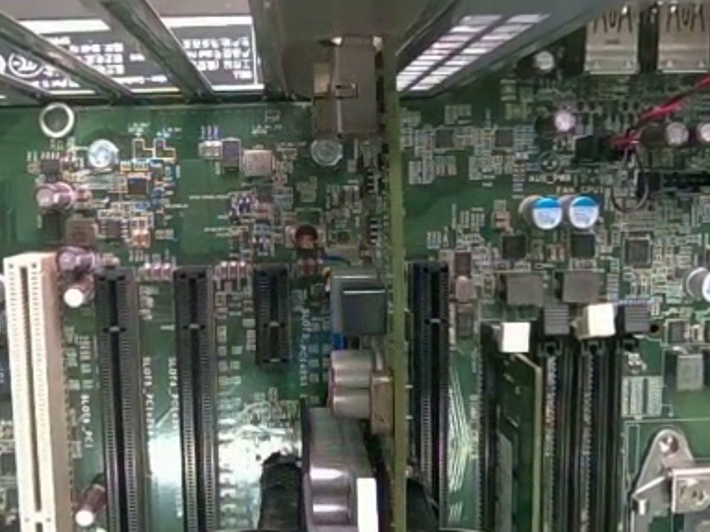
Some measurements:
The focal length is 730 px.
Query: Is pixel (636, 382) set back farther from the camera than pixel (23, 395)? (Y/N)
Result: Y
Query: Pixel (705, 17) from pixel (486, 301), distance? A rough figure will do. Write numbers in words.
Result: Nine centimetres
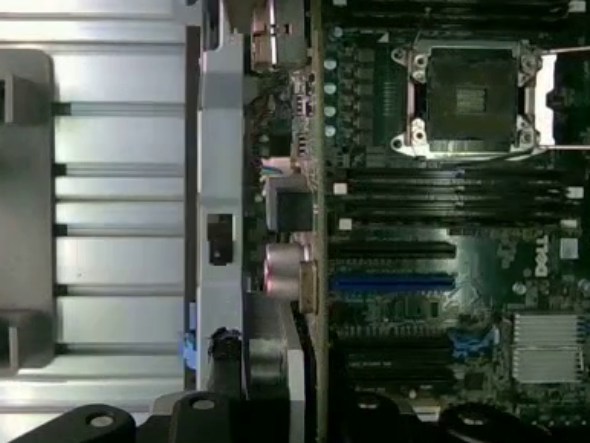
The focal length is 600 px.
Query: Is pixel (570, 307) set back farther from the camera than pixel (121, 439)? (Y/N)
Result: Y
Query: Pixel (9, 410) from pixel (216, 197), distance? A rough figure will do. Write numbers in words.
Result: Twenty-seven centimetres
